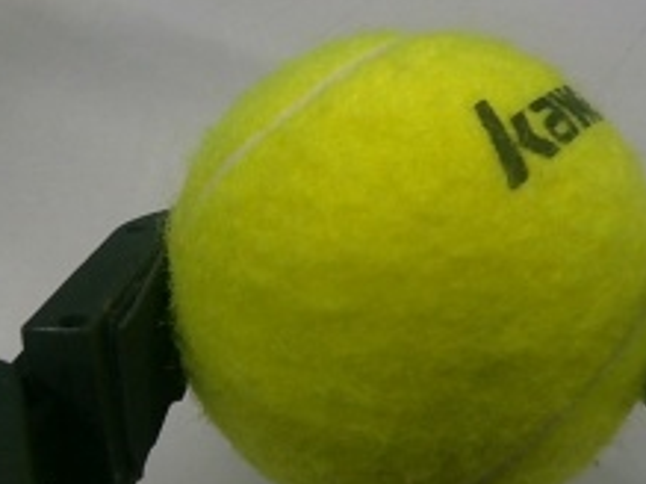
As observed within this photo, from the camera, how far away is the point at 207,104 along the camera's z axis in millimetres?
252

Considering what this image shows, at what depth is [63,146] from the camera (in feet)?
0.778

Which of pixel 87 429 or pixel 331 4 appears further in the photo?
pixel 331 4

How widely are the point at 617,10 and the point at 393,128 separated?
0.946 feet

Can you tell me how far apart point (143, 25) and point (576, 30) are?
7.81 inches

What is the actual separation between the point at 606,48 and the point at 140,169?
0.197 meters

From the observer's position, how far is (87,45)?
29.0 cm

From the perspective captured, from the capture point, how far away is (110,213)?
210 millimetres

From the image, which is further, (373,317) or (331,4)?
(331,4)

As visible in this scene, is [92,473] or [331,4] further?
[331,4]

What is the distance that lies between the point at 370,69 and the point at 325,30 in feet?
0.811

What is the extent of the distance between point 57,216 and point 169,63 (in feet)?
0.315

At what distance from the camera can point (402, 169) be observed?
0.050 metres

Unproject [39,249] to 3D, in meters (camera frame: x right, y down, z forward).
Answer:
(-0.087, 0.002, 0.200)

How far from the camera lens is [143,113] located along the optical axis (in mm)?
250

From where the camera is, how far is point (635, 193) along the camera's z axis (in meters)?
0.056

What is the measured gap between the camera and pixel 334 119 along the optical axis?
0.053 m

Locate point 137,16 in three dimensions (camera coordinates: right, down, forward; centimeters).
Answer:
(-8.9, -10.8, 30.9)

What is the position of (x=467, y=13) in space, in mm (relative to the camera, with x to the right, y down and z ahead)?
(68, -107, 295)

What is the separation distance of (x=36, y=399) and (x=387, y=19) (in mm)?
264

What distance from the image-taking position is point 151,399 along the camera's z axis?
74 mm
